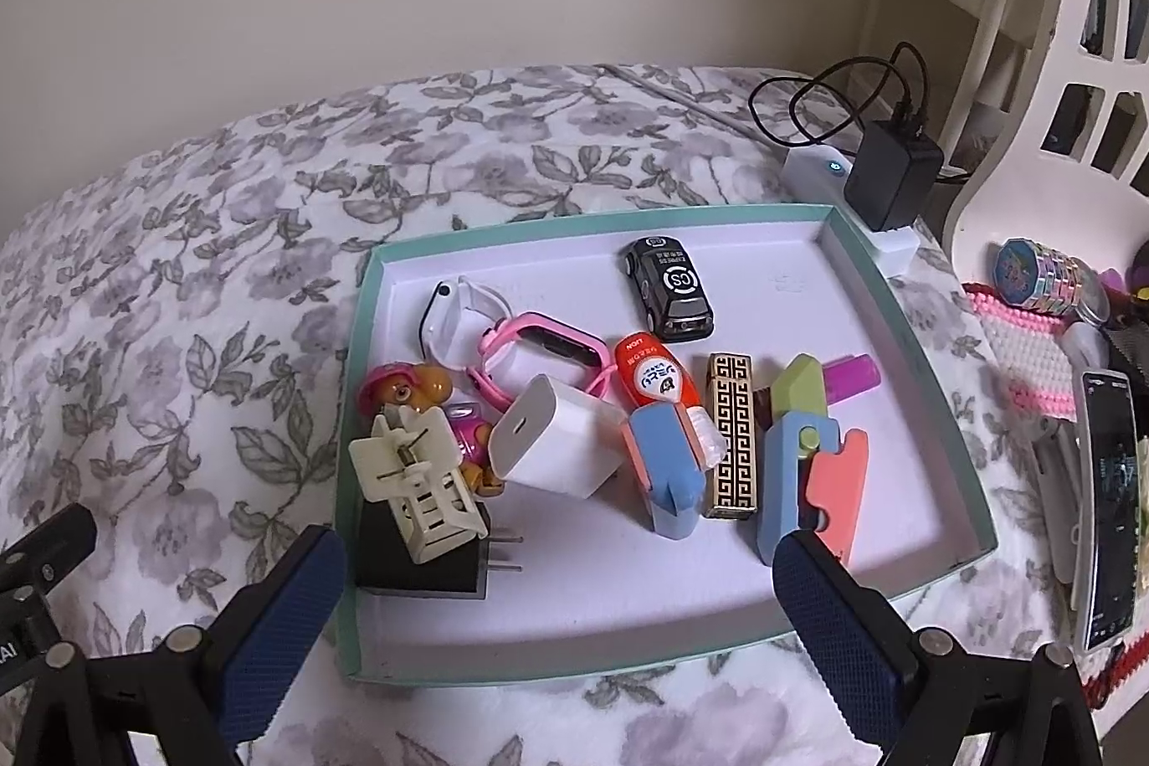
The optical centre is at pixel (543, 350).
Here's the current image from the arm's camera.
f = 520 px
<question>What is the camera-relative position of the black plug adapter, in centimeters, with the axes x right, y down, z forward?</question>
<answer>(20.1, -12.6, 23.5)</answer>
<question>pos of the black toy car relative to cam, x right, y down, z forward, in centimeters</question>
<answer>(5.5, -5.8, 26.2)</answer>
